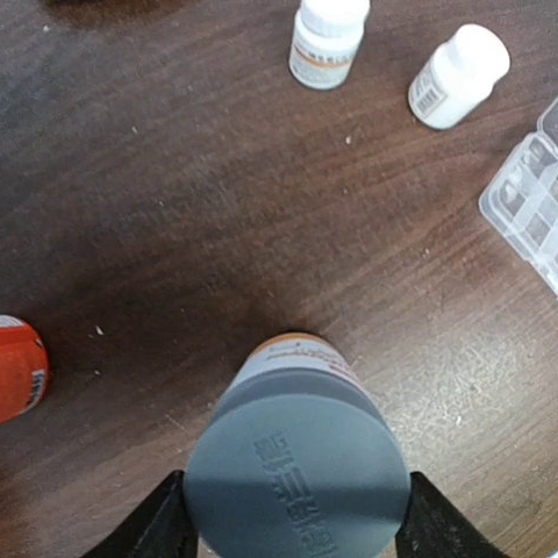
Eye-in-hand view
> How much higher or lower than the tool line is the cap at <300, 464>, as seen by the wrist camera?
up 22 mm
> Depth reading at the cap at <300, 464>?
roughly 77 mm
